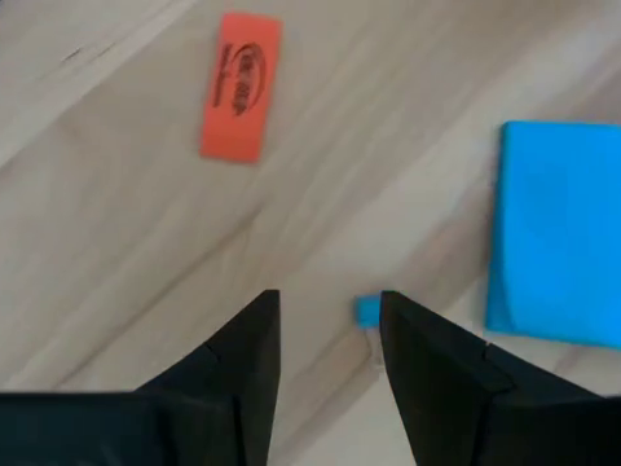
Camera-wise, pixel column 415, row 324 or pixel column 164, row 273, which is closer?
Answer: That would be pixel column 415, row 324.
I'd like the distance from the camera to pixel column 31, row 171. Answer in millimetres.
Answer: 134 mm or so.
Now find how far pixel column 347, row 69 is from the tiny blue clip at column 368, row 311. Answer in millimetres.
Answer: Around 86 mm, point to point.
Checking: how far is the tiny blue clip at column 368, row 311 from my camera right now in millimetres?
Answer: It's 143 mm away.
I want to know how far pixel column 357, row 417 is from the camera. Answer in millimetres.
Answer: About 143 mm from the camera.
